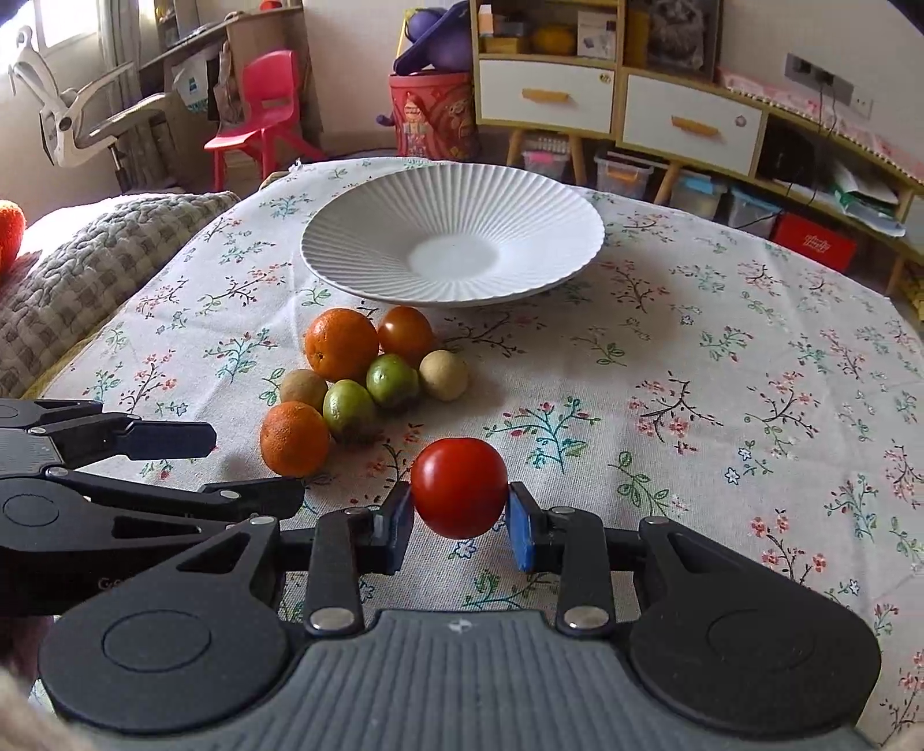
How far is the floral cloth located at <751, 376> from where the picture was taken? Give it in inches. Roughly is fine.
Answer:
9 inches
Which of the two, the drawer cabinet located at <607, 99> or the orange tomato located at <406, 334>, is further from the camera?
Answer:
The drawer cabinet
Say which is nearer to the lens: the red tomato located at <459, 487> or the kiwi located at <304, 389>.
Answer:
The red tomato
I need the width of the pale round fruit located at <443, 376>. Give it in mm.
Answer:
24 millimetres
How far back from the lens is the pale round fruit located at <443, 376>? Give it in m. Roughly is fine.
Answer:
0.21 metres
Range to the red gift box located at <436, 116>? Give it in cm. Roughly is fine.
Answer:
105 centimetres
